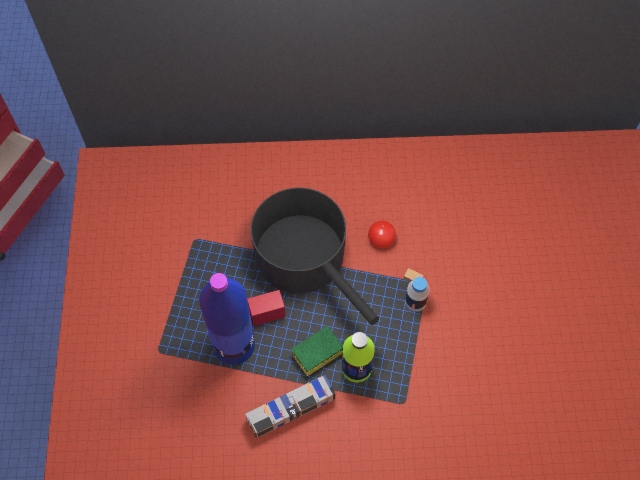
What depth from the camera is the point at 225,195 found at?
200.5cm

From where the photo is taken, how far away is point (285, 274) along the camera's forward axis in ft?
5.924

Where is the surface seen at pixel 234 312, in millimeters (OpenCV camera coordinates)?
(-156, 133, 1604)

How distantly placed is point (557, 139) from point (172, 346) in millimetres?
1014

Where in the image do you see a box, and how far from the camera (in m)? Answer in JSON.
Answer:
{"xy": [290, 406], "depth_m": 1.730}

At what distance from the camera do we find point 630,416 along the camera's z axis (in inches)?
69.28

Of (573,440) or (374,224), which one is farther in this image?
(374,224)

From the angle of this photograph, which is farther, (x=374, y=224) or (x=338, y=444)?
(x=374, y=224)

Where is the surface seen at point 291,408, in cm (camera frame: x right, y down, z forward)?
(-5.6, 33.2, 172.8)

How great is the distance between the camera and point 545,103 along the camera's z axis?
2092mm

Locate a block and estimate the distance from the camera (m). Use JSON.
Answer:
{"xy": [266, 307], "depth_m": 1.812}

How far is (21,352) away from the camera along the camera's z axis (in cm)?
281.5

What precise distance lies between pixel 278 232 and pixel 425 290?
1.193 feet

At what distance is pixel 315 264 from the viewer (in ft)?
6.282

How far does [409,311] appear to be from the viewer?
1.866m

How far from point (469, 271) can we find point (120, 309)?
757 mm

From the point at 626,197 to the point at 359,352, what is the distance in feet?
2.517

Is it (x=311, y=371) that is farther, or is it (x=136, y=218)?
(x=136, y=218)

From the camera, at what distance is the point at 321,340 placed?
70.96 inches
